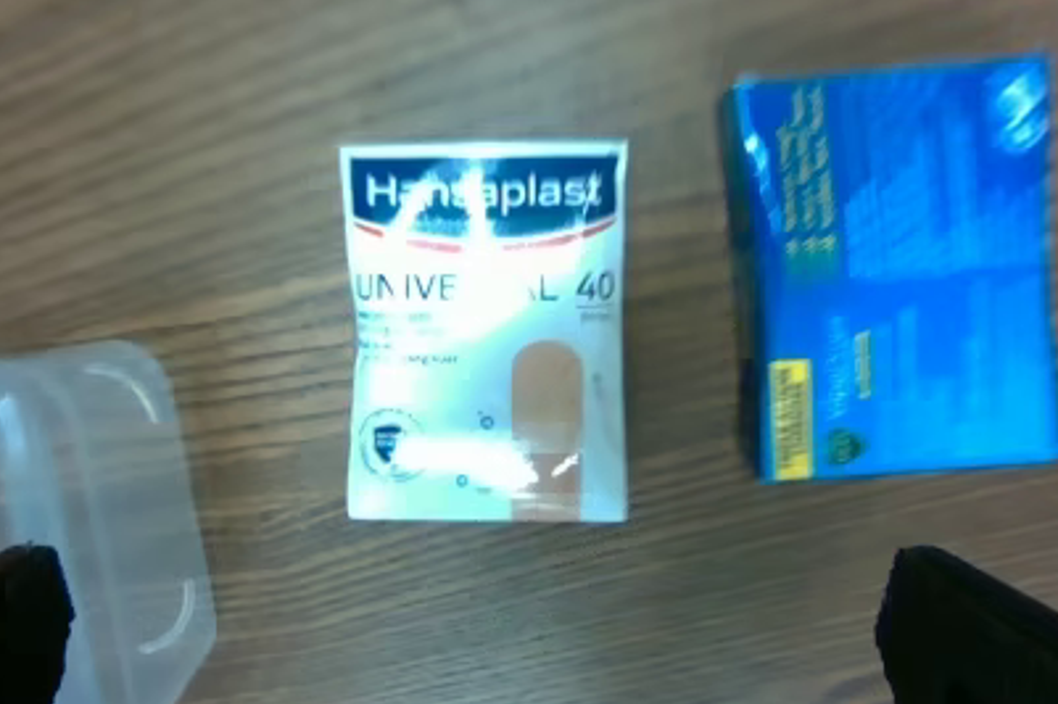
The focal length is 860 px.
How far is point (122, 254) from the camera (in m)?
0.282
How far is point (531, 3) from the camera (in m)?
0.264
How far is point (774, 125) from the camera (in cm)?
23.2
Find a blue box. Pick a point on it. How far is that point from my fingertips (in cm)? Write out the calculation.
Where the fingertips would meet: at (460, 595), depth ~ 9.5 cm
Blue box: at (882, 162), depth ~ 22.9 cm
Ahead = object depth - fingertip depth = 22.9 - 9.5 = 13.4 cm
Right of the fingertips ~ 11.3 cm
Down from the fingertips ~ -6.7 cm
Total distance = sqrt(ahead**2 + right**2 + down**2) = sqrt(13.4**2 + 11.3**2 + (-6.7)**2) = 18.8 cm
